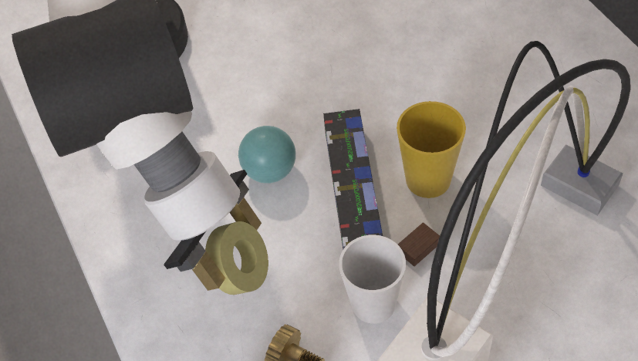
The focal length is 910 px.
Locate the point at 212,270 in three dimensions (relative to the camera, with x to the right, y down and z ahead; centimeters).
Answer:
(-9.4, 8.0, 81.2)

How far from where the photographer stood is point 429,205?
3.424 feet

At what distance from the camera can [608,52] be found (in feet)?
3.810

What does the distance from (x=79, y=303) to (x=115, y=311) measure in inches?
37.54

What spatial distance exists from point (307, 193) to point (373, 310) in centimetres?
19.1

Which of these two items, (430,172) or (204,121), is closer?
(430,172)

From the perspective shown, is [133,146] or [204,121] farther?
[204,121]

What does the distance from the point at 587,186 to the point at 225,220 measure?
16.07 inches

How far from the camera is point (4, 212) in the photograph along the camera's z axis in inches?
80.48

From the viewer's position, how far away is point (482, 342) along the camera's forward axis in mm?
839

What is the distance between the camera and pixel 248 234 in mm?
858

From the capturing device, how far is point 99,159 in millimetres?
1114

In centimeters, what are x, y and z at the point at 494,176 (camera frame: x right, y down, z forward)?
(20.3, -0.5, 106.1)

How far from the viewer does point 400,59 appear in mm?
1178

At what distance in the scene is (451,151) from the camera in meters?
0.970

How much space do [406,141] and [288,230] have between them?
16.7 cm

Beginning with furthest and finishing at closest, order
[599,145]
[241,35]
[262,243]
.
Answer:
1. [241,35]
2. [599,145]
3. [262,243]
